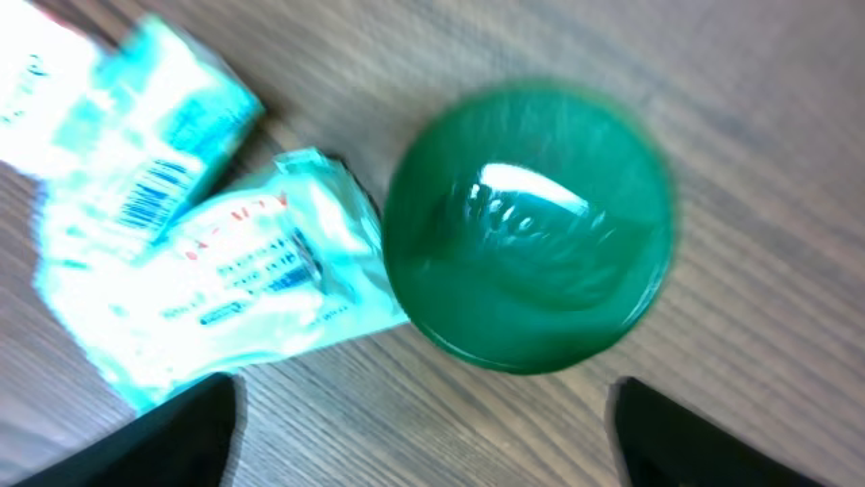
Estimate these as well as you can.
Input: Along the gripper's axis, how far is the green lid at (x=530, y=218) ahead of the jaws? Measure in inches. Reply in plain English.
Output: Moving straight along its axis, the tool tip reaches the level of the green lid at (x=530, y=218) after 0.6 in.
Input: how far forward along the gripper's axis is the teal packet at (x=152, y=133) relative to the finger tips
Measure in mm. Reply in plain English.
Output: Along the gripper's pointing direction, the teal packet at (x=152, y=133) lies ahead of the fingertips by 64 mm.
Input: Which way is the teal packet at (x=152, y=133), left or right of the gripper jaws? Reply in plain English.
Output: The teal packet at (x=152, y=133) is positioned to the gripper's left.
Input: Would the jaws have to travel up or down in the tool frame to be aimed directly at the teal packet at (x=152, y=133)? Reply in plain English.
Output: For pointing at the teal packet at (x=152, y=133), the required vertical shift in the end effector's frame is up.
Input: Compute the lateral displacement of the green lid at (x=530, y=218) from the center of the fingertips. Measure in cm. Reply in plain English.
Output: In the left-right direction, the green lid at (x=530, y=218) is displaced from the claw by 2.2 cm to the right.
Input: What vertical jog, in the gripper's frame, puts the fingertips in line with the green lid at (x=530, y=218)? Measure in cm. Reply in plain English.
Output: The gripper's vertical error to the green lid at (x=530, y=218), expressed in its own frame, is 3.7 cm up.
